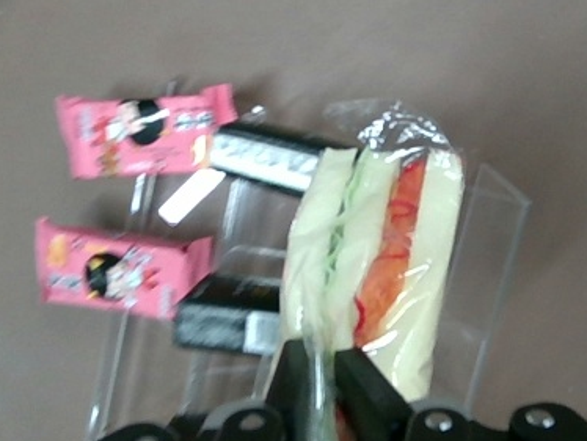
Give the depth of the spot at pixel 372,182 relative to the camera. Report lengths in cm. 18.2
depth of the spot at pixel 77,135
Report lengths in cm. 40.5
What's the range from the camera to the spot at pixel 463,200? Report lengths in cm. 43.0
